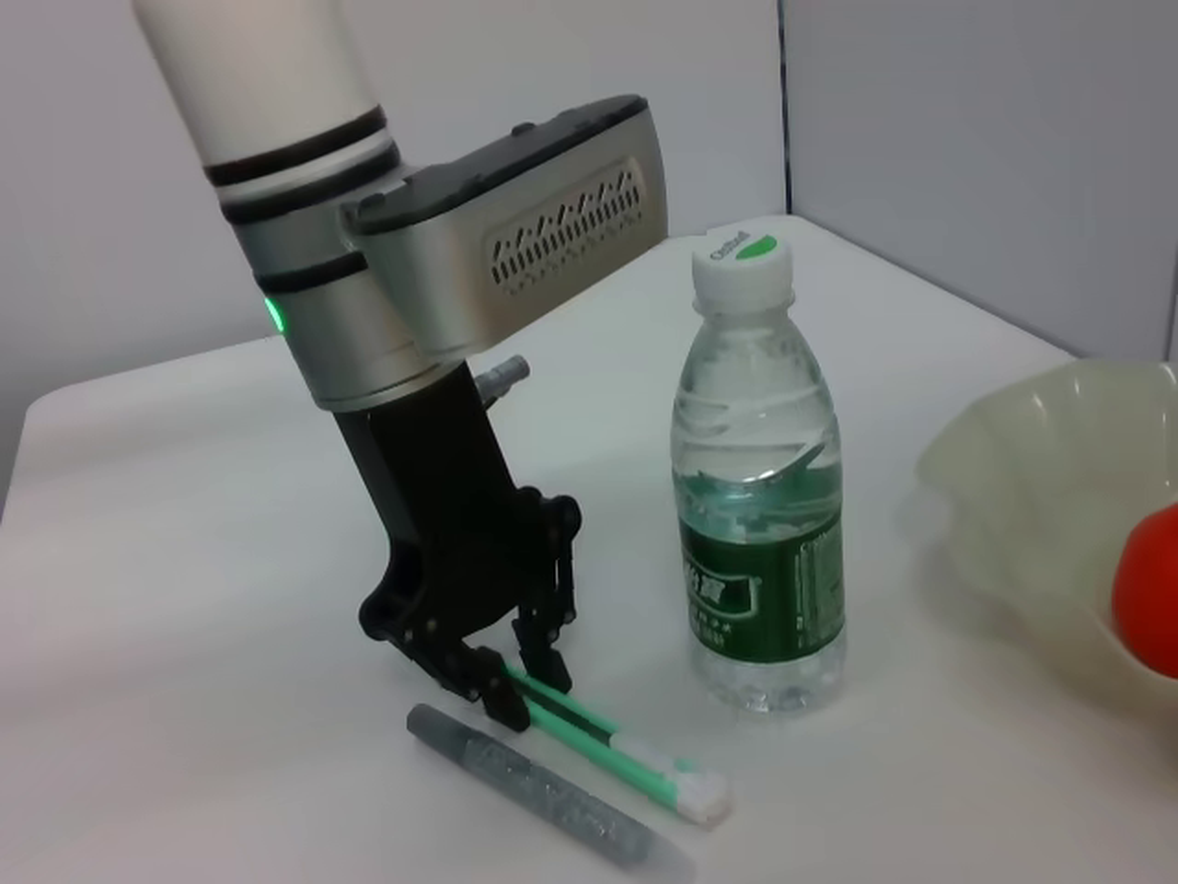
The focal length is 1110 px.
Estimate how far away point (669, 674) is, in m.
0.448
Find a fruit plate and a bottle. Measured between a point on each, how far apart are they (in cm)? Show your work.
Fruit plate: at (1057, 461), depth ~ 50.0 cm
Bottle: at (755, 428), depth ~ 36.9 cm
Offset across the image ~ 15.2 cm
Depth offset = 50.0 - 36.9 = 13.1 cm
Straight-line distance = sqrt(offset across the image**2 + depth offset**2) = sqrt(15.2**2 + 13.1**2) = 20.1 cm
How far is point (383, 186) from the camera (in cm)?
31.5
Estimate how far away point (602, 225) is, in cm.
32.5
